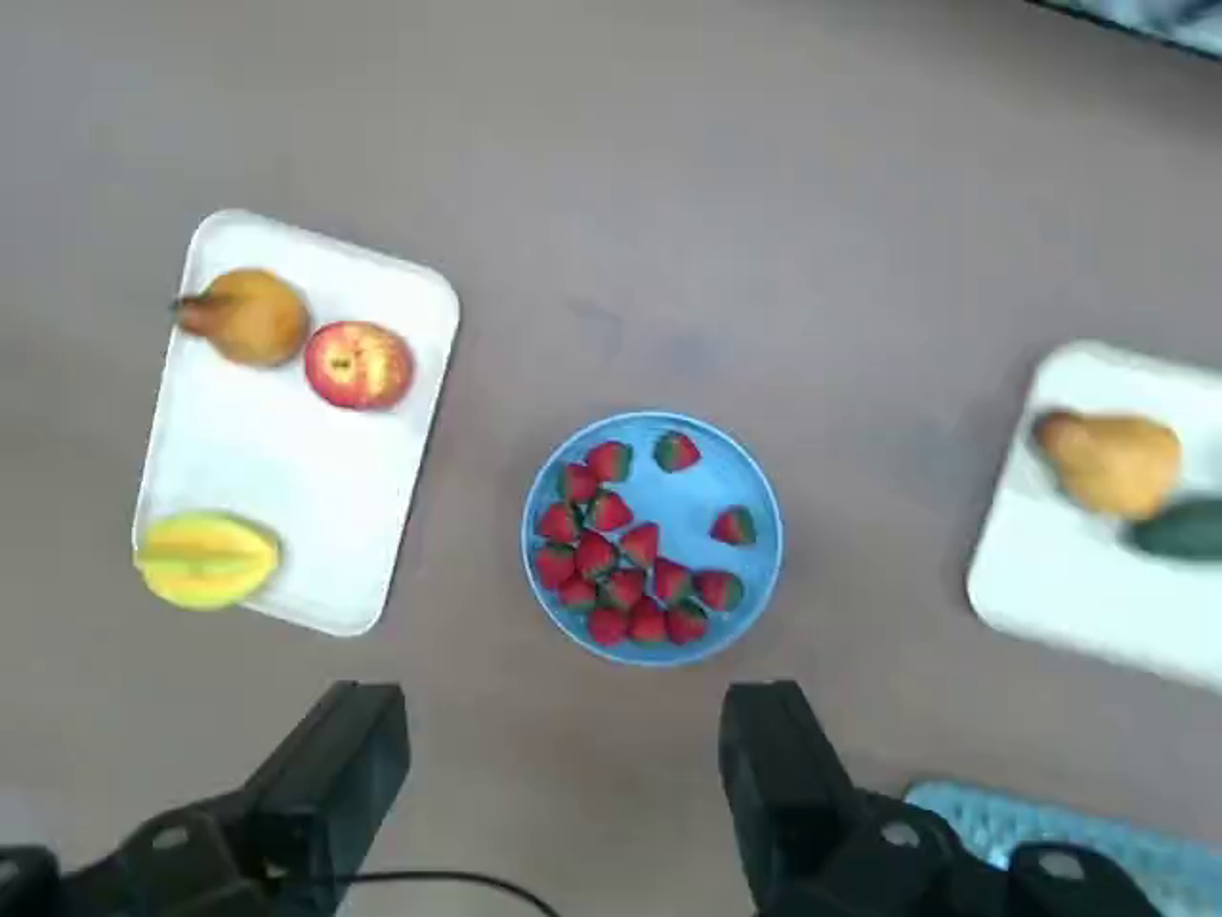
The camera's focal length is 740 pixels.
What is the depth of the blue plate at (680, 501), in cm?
56.6
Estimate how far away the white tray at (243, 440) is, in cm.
61.3
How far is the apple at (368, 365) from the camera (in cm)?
52.6
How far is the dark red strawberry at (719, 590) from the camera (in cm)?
55.5
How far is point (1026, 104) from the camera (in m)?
0.522
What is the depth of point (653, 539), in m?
0.560
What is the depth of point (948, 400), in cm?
55.5
